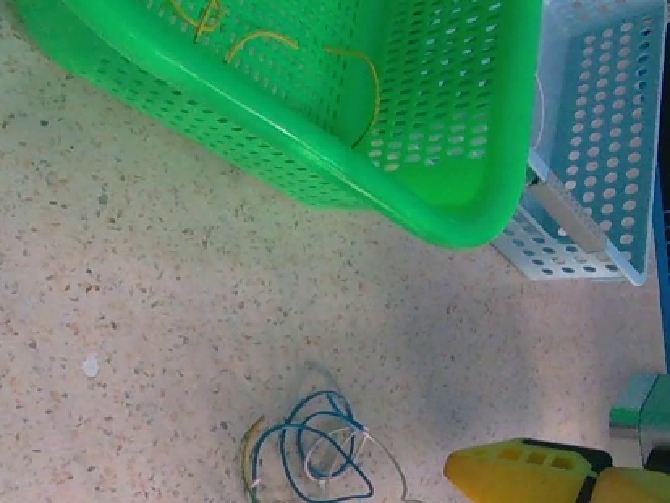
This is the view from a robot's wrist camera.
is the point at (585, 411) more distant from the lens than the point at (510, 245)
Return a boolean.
true
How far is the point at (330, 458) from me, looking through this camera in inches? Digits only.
13.3
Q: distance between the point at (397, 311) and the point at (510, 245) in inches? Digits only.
4.8
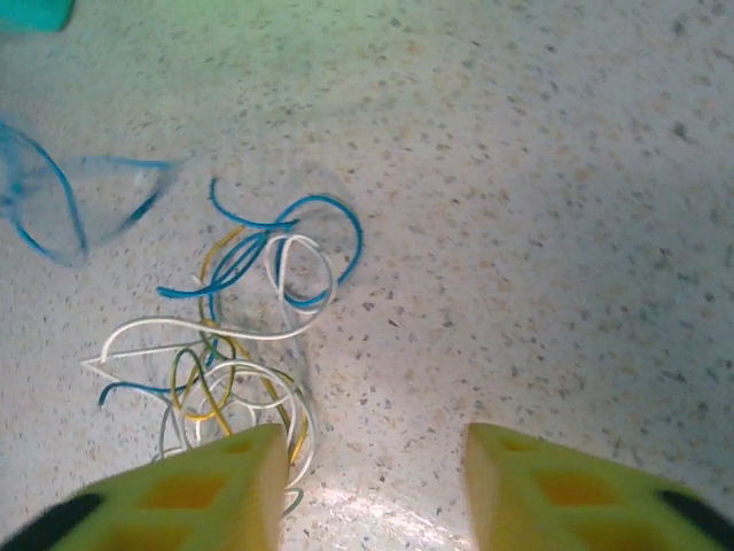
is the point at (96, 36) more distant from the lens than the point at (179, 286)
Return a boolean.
true
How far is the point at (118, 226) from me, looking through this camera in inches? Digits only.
10.1
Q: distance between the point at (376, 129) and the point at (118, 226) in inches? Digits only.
6.7
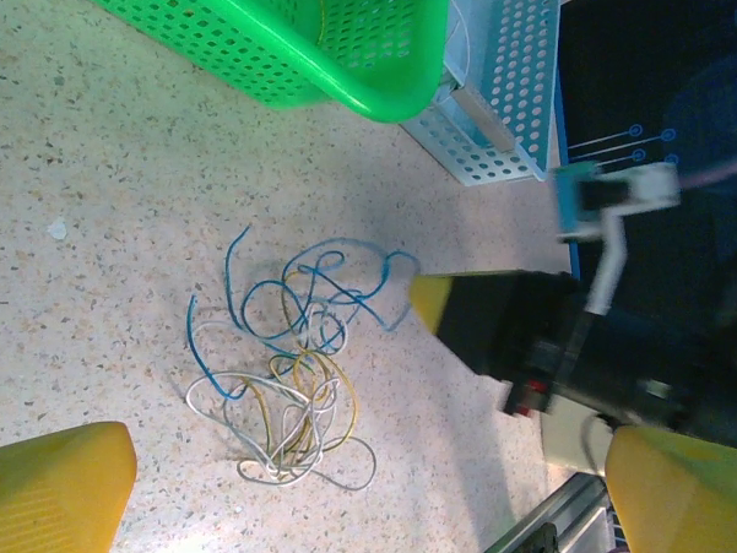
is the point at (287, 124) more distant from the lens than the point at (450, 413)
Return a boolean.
false
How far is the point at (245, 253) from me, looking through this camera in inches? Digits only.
11.3
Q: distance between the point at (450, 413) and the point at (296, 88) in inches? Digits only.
12.0
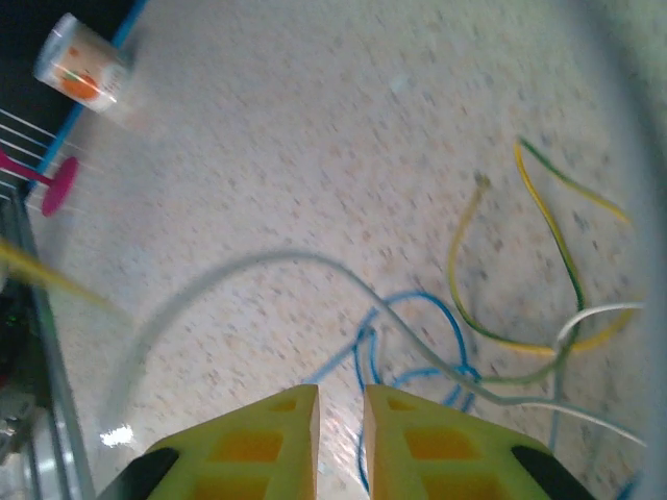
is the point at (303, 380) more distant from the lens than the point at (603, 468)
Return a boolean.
true
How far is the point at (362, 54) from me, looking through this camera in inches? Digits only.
8.7
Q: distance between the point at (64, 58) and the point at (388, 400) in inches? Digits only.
18.4
